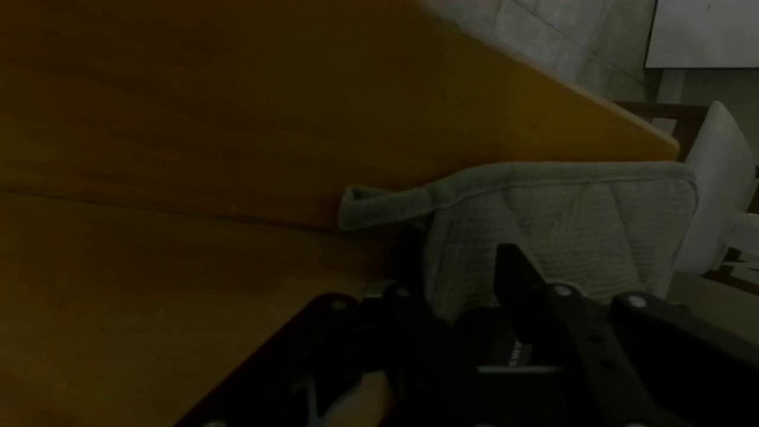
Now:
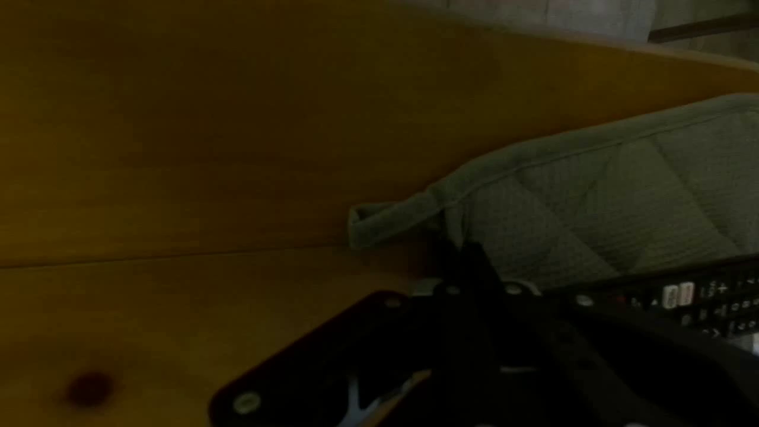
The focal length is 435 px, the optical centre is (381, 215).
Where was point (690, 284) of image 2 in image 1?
hidden
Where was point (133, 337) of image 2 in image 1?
out of view
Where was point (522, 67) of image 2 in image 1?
[466, 74]
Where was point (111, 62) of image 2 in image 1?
out of view
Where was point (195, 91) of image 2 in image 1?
out of view
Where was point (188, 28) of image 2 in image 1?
out of view
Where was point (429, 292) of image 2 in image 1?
on the gripper
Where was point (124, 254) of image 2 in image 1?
out of view
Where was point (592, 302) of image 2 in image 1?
on the gripper
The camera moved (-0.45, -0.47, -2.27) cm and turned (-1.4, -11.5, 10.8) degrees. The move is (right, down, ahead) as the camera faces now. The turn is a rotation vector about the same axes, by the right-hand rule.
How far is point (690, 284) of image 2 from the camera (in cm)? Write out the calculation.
Same point in image 1: hidden, so can't triangulate
Depth ~ 18.5 cm
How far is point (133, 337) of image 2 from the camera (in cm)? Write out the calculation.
Same point in image 1: out of view, so can't triangulate
Depth ~ 14.1 cm
